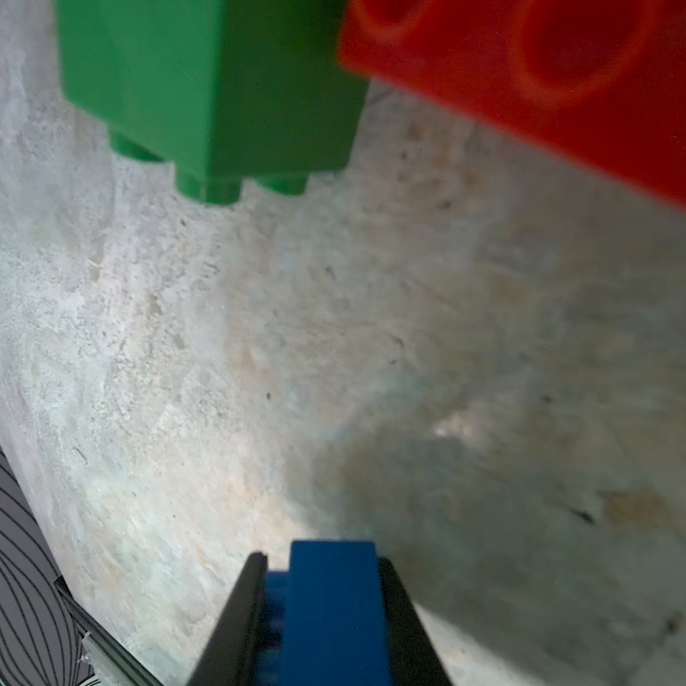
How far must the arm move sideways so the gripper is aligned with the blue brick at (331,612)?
My estimate is 0.3 centimetres right.
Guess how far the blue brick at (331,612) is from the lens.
Looks like 7.0 centimetres.
